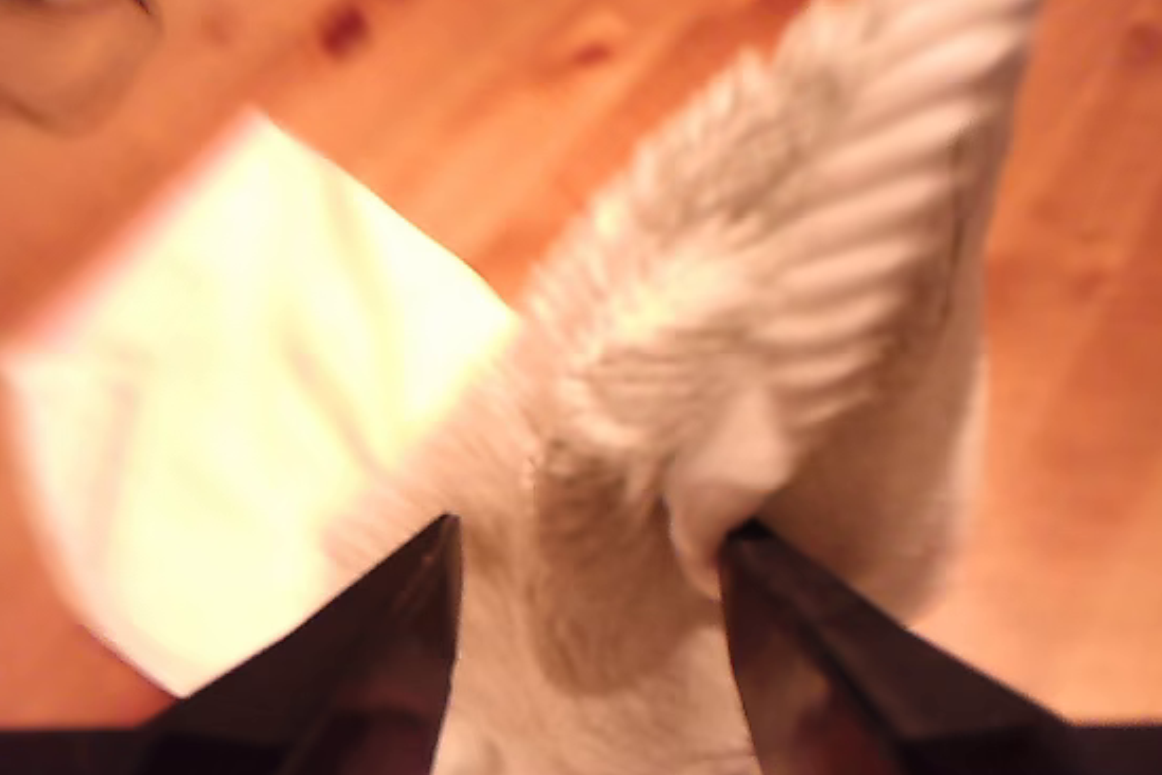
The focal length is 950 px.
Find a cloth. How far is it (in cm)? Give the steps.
Pixel: (208, 399)
Edge pixels: (55, 568), (421, 234)
Size in the image = √((421 - 55)² + (568 - 234)²) = 495 px
Actual size ≈ 20.0 cm
Depth = focal length × actual size / size in the image = 950 × 20.0 / 495 = 38.4 cm
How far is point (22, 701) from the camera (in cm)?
34.5
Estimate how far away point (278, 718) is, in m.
0.081
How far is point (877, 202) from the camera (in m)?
0.090
